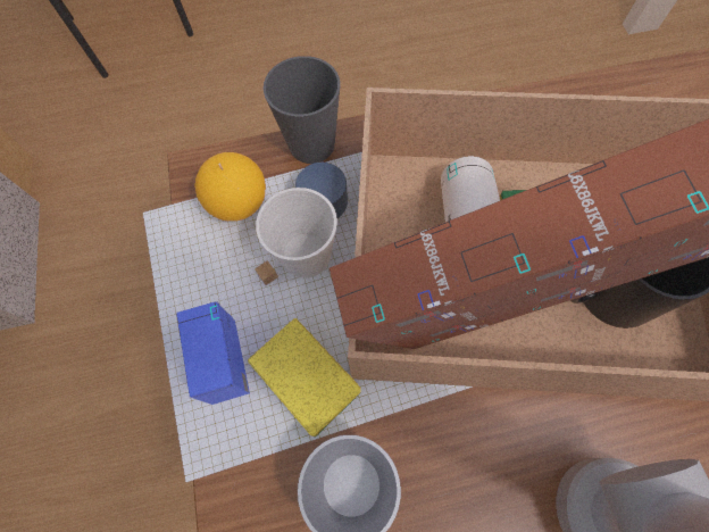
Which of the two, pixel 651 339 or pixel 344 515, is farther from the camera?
pixel 651 339

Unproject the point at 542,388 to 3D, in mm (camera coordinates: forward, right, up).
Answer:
(492, 197, -128)

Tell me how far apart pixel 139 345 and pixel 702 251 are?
145.3 centimetres

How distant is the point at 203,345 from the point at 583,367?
0.349 m

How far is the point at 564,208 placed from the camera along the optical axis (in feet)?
0.997

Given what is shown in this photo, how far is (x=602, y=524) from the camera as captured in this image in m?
0.415

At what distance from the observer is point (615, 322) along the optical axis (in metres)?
0.520

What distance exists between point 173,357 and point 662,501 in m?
0.473

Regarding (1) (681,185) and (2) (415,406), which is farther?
(2) (415,406)

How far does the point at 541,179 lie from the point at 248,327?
413 mm

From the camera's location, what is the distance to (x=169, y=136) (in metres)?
1.750

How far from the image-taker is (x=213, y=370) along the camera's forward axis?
45.4 centimetres

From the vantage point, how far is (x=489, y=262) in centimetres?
31.5

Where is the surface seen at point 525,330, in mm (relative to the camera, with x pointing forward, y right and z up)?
(532, 194, -73)

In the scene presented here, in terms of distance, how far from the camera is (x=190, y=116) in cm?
178.3

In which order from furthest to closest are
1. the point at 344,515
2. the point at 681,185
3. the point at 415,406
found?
the point at 415,406 > the point at 344,515 > the point at 681,185

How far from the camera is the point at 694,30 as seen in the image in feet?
6.191
